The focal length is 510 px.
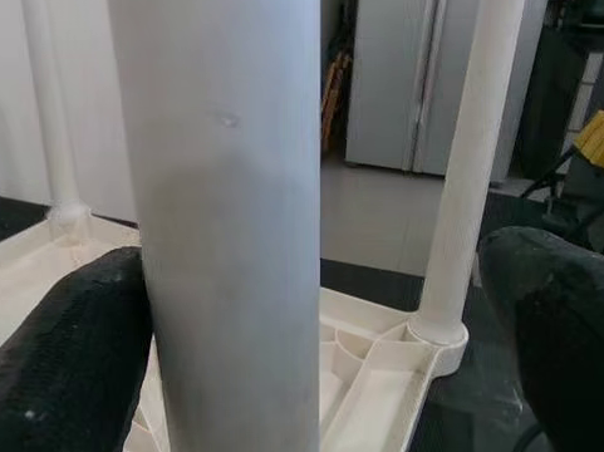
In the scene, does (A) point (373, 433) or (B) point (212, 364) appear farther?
(A) point (373, 433)

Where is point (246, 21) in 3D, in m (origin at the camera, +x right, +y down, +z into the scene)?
(-0.007, -0.027, 0.065)

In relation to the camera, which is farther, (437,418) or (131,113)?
(437,418)

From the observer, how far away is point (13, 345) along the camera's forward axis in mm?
65

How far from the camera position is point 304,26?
68mm

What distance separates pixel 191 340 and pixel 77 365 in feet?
0.060

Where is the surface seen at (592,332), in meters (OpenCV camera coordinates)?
(0.038, 0.014, 0.068)

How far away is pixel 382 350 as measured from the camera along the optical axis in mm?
398

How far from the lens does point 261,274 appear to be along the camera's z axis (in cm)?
7.6

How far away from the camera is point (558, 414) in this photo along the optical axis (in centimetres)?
7.7

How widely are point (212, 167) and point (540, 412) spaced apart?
0.063 meters

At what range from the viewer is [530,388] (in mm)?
82

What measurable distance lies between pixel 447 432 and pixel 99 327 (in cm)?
33.3

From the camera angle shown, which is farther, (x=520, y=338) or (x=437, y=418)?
(x=437, y=418)

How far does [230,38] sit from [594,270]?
0.201ft

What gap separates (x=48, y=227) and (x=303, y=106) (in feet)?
1.803

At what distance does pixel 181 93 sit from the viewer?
67 millimetres

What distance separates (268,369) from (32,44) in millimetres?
475

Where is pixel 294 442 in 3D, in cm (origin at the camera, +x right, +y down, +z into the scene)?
(-0.1, 3.7, 9.0)

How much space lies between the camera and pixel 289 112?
70mm

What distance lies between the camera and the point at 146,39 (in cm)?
6.6
